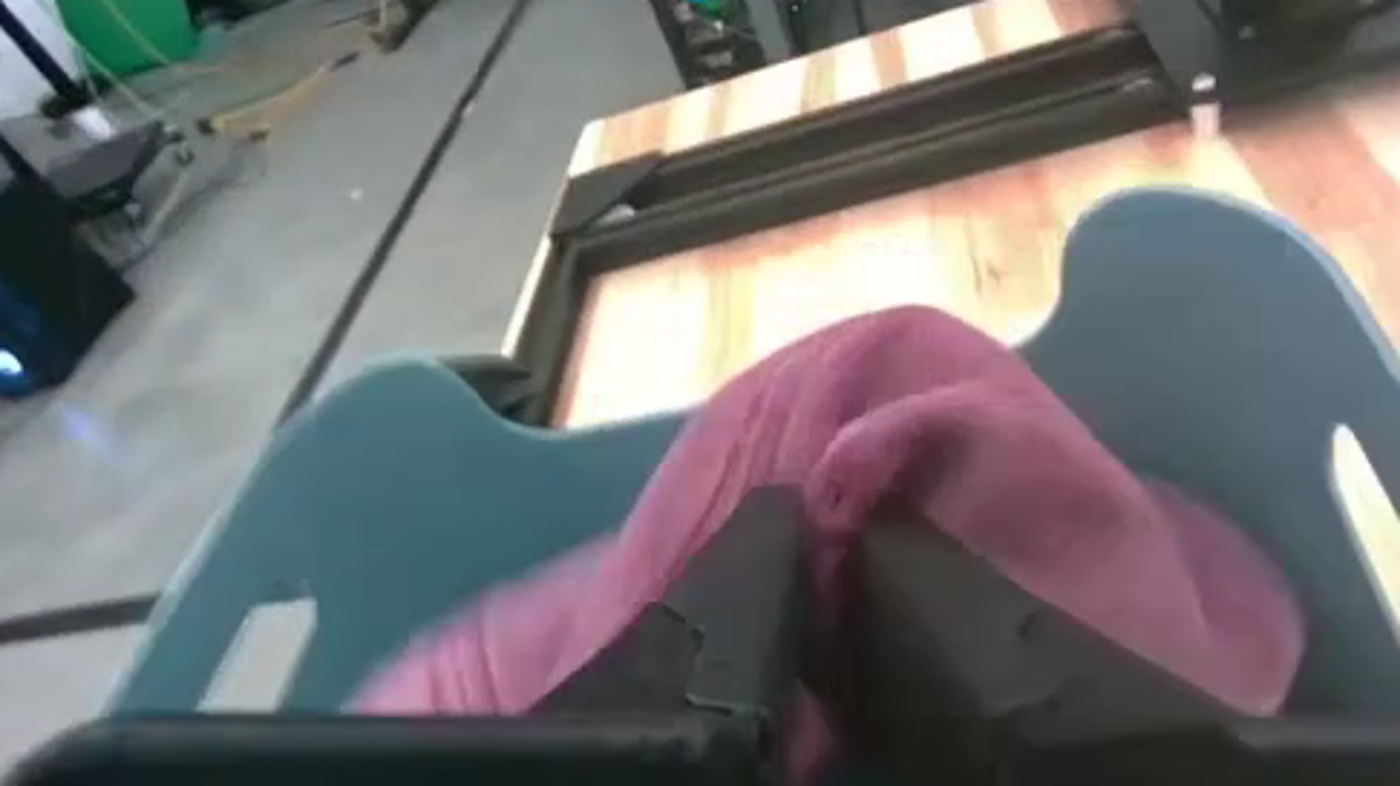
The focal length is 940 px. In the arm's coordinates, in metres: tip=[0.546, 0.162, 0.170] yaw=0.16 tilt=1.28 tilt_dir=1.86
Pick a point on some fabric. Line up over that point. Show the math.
Fabric: at (894, 413)
Going straight down, the gripper lands at: (824, 531)
Error right in the image ≈ 0.014 m
Error up in the image ≈ -0.001 m
Image right, in the arm's axes = (cos(yaw), sin(yaw)) = (cos(0.16), sin(0.16)) = (0.987, 0.159)
Image up, in the arm's axes = (-sin(yaw), cos(yaw)) = (-0.159, 0.987)
Move = error right × image right + error up × image up = 0.014 × (0.987, 0.159) + (-0.001) × (-0.159, 0.987) = (0.014, 0.001) m
Goal = tip + move = (0.546, 0.162) + (0.014, 0.001) = (0.560, 0.163) m
Distance to move = √(0.014² + 0.001²) = 0.014 m
Lined up before the move (within 0.02 m)? 0.014 < 0.02, so yes
